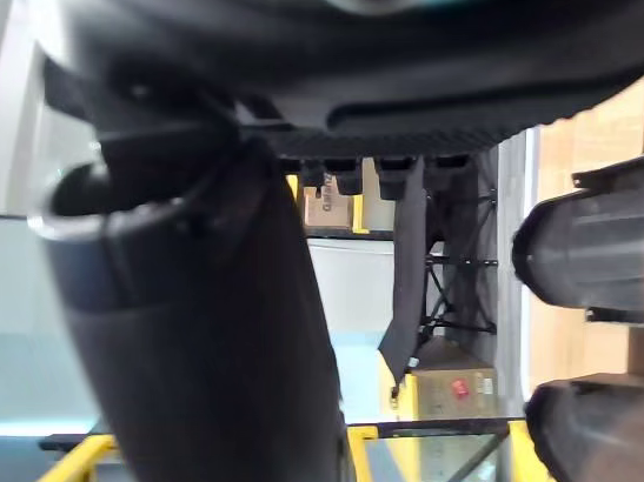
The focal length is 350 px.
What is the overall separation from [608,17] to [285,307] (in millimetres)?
62

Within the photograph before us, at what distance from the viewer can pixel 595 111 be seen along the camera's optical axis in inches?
12.39

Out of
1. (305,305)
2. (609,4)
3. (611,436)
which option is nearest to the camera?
(609,4)

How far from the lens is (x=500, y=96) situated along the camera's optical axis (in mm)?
54

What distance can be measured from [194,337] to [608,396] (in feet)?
0.887

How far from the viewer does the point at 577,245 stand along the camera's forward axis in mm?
255

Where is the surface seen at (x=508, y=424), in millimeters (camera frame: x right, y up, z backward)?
(537, -531, -1023)

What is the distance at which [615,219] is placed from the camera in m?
0.234

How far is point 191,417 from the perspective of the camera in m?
0.056

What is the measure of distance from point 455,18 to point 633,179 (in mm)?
272

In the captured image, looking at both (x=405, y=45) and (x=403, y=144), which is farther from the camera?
(x=403, y=144)

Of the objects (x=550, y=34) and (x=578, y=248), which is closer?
(x=550, y=34)

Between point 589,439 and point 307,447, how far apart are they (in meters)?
0.235

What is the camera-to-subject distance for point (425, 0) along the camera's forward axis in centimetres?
4.1

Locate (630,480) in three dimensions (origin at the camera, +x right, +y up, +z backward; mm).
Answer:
(177, -137, -197)

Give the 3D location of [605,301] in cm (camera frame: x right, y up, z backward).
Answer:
(20.0, -4.3, -24.5)

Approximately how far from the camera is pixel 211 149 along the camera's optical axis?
0.175ft

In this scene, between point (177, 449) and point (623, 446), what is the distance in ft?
0.845

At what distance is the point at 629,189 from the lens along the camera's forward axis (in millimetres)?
232

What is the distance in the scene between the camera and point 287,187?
0.068m

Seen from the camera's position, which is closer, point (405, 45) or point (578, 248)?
point (405, 45)

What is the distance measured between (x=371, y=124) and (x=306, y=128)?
11mm

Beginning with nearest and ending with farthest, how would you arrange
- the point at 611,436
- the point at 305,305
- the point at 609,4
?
the point at 609,4 → the point at 305,305 → the point at 611,436
